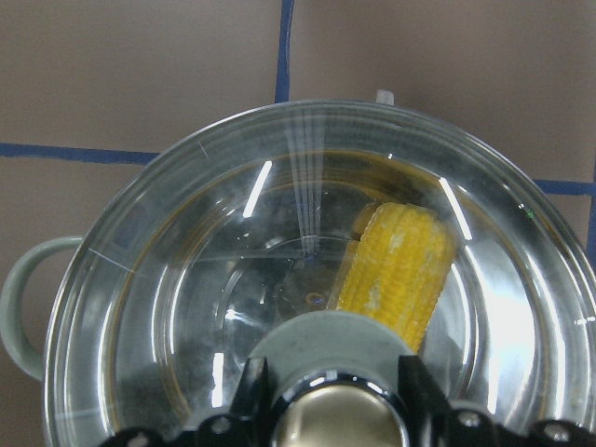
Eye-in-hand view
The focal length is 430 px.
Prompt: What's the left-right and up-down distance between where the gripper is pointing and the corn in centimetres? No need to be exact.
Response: 4 cm to the right / 3 cm up

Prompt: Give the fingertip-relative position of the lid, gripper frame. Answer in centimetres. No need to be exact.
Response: 6 cm to the left / 4 cm up / 10 cm forward

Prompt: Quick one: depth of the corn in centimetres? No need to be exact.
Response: 22 cm

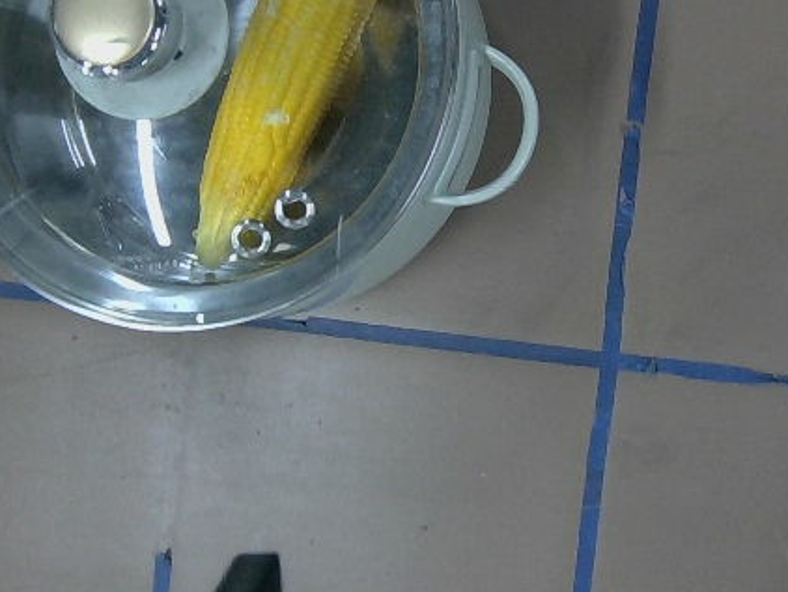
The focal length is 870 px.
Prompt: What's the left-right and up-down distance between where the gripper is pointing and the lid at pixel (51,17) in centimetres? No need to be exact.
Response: 16 cm to the left / 12 cm up

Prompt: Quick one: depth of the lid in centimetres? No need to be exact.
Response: 31 cm

